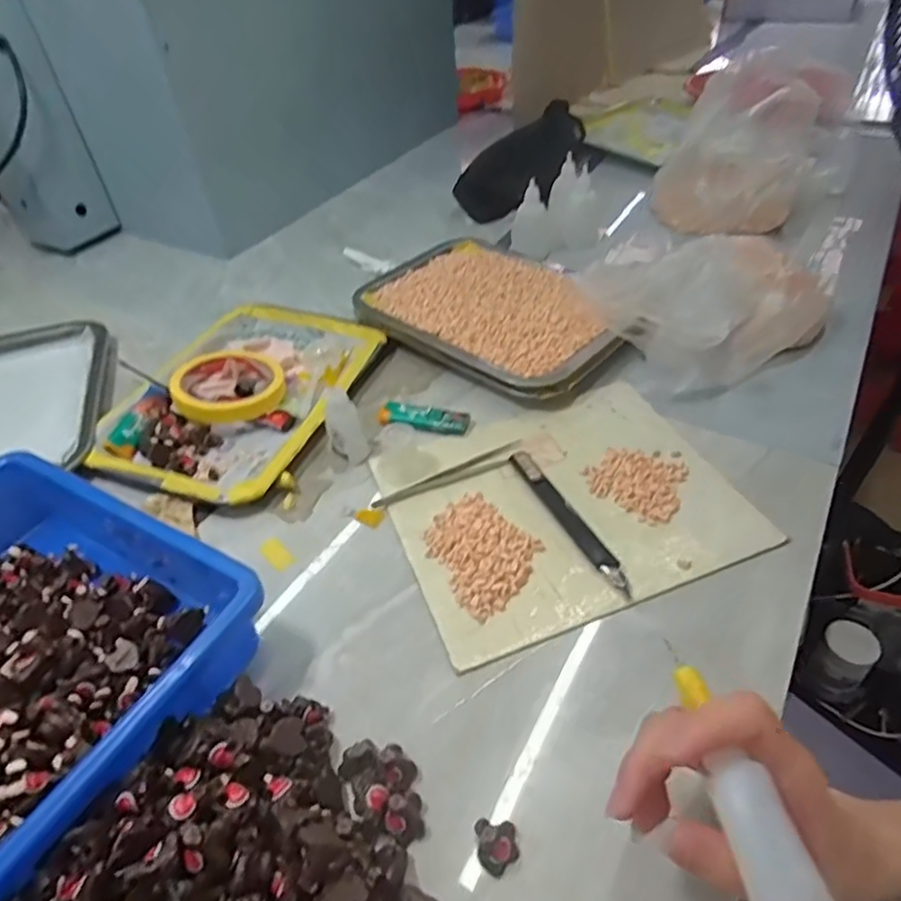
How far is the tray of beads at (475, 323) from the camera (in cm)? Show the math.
Edges: (387, 271), (596, 369)
Actual size across the view ≈ 23.1 cm
Size in the image = sqrt((596 - 387)^2 + (369 - 271)^2) = 231 px
Focal length ≈ 610 px
Depth = focal length * actual size / size in the image = 610 * 23.1 / 231 = 61.0 cm
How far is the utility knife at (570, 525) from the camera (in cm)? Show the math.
Edges: (511, 454), (631, 597)
Actual size across the view ≈ 13.4 cm
Size in the image = sqrt((631 - 511)^2 + (597 - 454)^2) = 187 px
Depth = focal length * actual size / size in the image = 610 * 13.4 / 187 = 43.7 cm
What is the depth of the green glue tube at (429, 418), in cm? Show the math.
Edges: (378, 412), (469, 426)
Actual size across the view ≈ 8.0 cm
Size in the image = sqrt((469 - 378)^2 + (426 - 412)^2) = 92 px
Depth = focal length * actual size / size in the image = 610 * 8.0 / 92 = 53.0 cm
